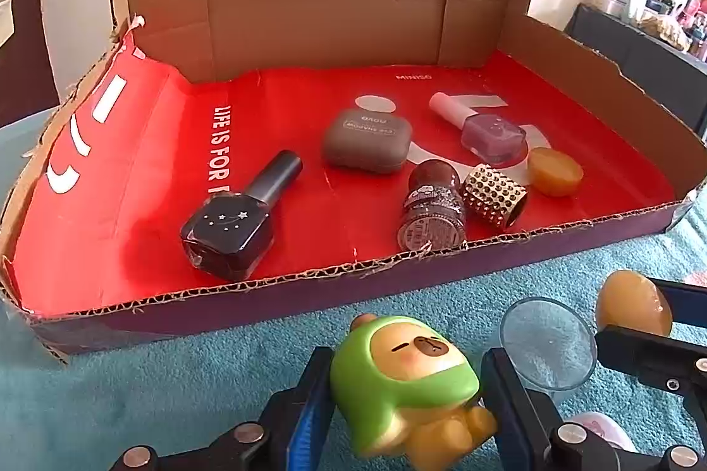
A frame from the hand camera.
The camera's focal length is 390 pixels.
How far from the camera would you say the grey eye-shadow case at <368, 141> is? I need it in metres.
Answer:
0.206 m.
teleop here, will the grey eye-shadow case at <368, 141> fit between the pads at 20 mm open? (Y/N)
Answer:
N
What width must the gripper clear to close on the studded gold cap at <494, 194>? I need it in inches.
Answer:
1.3 in wide.
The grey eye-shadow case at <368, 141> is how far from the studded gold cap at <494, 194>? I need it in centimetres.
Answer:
About 7.3 cm apart.
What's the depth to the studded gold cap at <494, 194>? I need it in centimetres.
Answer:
Estimated at 19.1 cm.
